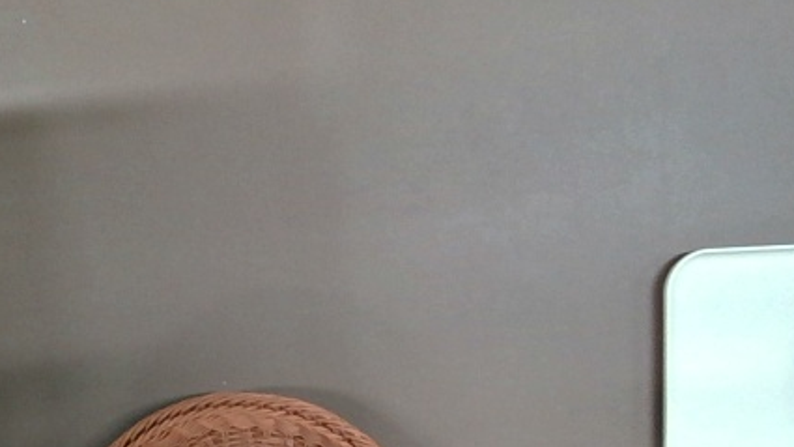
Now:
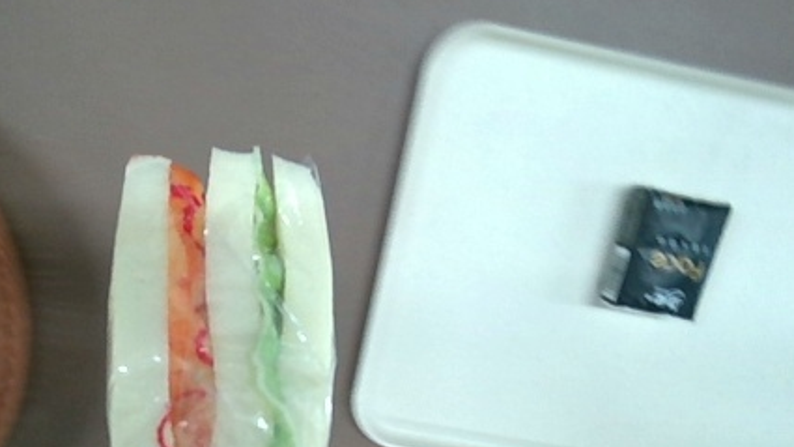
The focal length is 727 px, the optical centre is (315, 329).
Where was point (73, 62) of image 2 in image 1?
[412, 345]
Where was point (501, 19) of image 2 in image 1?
[707, 242]
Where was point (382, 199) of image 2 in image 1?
[650, 385]
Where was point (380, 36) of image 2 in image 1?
[624, 274]
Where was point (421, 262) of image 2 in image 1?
[690, 423]
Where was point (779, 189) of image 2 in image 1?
out of view
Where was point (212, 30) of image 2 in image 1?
[505, 300]
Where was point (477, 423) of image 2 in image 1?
out of view
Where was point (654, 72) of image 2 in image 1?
out of view
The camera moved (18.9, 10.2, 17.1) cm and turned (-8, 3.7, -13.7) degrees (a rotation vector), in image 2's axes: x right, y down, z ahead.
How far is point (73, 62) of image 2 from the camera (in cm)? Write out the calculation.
Match in image 1: (412, 345)
Lens distortion: small
With the camera's turn undone = (412, 345) rotated by (8, -3.7, 13.7) degrees = (371, 261)
Disparity in x = 371 - 73 = 298 px
Pixels from centre = 371 - 315 = 56 px
Depth = (focal length × move right - pixels from centre × move ahead) / disparity = (727 × 18.9 - 56 × 17.1) / 298 = (13740.3 - 957.6) / 298 = 12782.7 / 298 = 42.9 cm
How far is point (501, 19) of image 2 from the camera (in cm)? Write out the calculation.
Match in image 1: (707, 242)
Lens distortion: small
With the camera's turn undone = (707, 242) rotated by (8, -3.7, 13.7) degrees = (676, 232)
Disparity in y = 232 - 19 = 213 px
Pixels from centre = 232 - 329 = -97 px
Depth = (focal length × move down - pixels from centre × move ahead) / disparity = (727 × 10.2 - (-97) × 17.1) / 213 = (7415.4 - (-1658.7)) / 213 = 9074.1 / 213 = 42.6 cm
